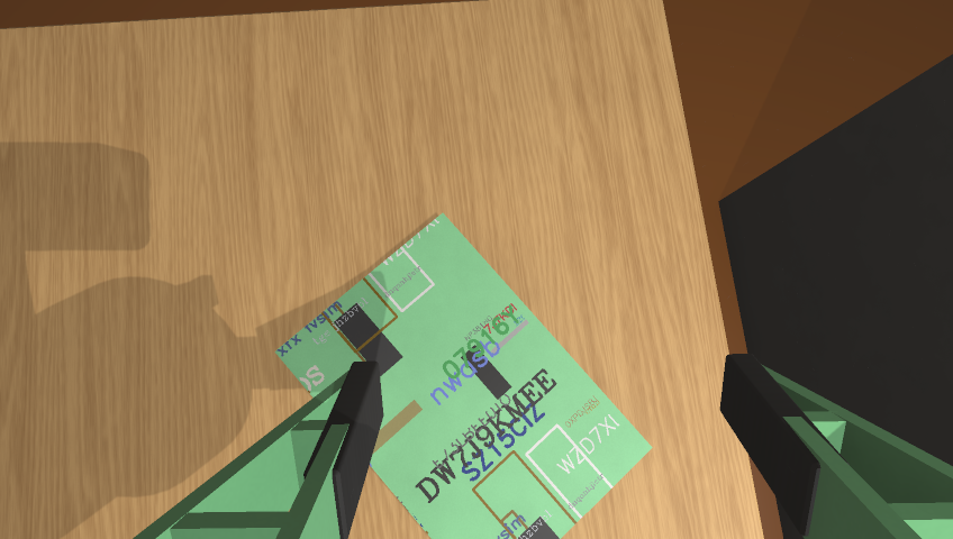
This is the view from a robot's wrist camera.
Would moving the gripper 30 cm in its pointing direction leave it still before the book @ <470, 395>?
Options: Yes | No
No

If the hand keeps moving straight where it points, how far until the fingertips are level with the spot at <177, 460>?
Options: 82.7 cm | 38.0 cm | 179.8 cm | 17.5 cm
17.5 cm

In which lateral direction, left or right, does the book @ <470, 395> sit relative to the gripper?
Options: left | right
left

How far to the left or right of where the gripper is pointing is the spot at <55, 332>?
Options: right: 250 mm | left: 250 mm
left: 250 mm

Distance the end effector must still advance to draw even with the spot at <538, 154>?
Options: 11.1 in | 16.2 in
11.1 in

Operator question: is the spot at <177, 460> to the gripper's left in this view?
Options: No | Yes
Yes

